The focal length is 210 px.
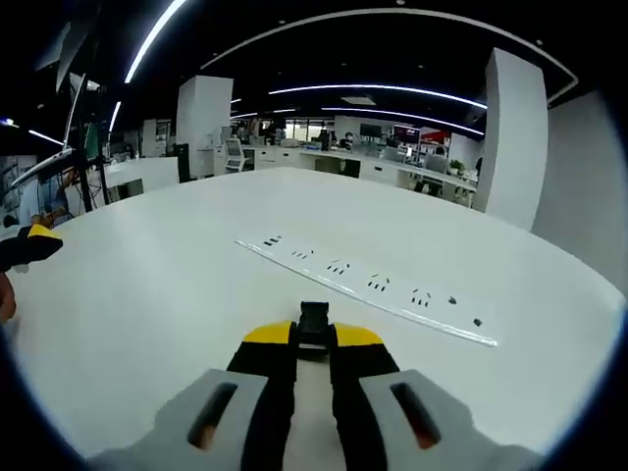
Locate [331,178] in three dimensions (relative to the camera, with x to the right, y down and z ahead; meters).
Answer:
(0.060, -0.189, 0.661)

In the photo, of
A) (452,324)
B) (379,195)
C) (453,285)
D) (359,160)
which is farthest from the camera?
(359,160)

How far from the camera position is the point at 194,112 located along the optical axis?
314.4cm

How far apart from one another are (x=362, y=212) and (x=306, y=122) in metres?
5.241

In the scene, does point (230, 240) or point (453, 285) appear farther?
point (230, 240)

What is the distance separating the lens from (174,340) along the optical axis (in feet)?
0.337

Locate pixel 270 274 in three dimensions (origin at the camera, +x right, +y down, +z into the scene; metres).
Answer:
(-0.039, 0.035, 0.182)

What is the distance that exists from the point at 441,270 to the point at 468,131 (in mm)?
5663

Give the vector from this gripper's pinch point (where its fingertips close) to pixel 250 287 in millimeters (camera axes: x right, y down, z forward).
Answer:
(-63, -12, 35)

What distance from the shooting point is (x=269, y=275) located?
18.1cm

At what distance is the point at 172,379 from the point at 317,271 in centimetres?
15.2

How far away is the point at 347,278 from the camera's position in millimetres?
184

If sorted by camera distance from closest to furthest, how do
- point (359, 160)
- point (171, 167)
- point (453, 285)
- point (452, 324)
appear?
point (452, 324) → point (453, 285) → point (171, 167) → point (359, 160)

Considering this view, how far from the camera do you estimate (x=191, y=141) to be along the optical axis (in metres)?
3.370

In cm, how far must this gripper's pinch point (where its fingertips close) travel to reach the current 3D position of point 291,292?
4.6

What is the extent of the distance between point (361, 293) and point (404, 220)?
0.734ft

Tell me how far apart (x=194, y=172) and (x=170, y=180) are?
8.534 feet

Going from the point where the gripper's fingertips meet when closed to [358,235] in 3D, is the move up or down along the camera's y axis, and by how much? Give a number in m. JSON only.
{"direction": "up", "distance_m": 0.055}

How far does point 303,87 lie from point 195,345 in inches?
211.17

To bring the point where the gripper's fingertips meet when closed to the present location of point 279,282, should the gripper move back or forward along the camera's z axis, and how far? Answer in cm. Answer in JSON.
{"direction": "forward", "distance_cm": 4.6}

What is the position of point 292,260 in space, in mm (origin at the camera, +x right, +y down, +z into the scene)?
(-20, 25, 205)

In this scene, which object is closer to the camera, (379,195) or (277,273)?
(277,273)

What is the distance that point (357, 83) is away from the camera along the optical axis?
357.1 centimetres

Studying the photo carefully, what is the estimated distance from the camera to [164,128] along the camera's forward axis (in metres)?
3.669

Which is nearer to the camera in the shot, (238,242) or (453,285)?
(453,285)

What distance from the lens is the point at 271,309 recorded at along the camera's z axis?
144 mm

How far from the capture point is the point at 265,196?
0.404 m
